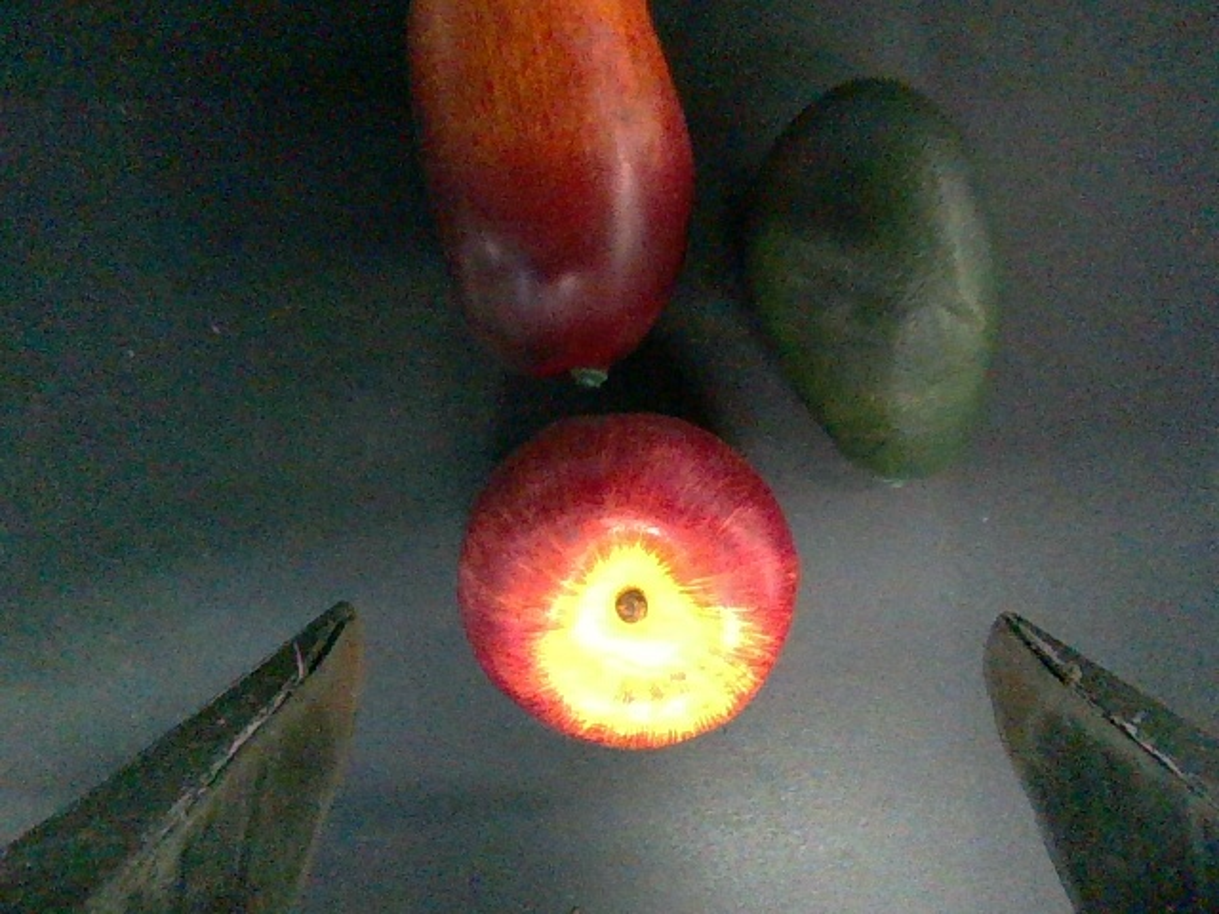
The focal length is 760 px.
**Question:** Does a 3 centimeters opening suffice to grasp the green fruit at (877,267) across its width?
**Answer:** No

**Question:** Given the long red fruit at (553,172) and the dark desk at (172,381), return the one closer to the camera. Tell me briefly.
**Answer:** The long red fruit sits closer.

**Question:** Quick one: depth of the apple? Tell me briefly.
**Answer:** It's about 15 centimeters away.

**Question:** Looking at this photo, what's the depth of the green fruit at (877,267)? Tell me briefly.
**Answer:** That's 16 centimeters.

**Question:** What is the real-world size of the green fruit at (877,267) at its longest? Tell me briefly.
**Answer:** Probably 9 centimeters.

**Question:** Between the dark desk and the apple at (629,600), how far is it? Tell me briefly.
**Answer:** I get 15 centimeters.

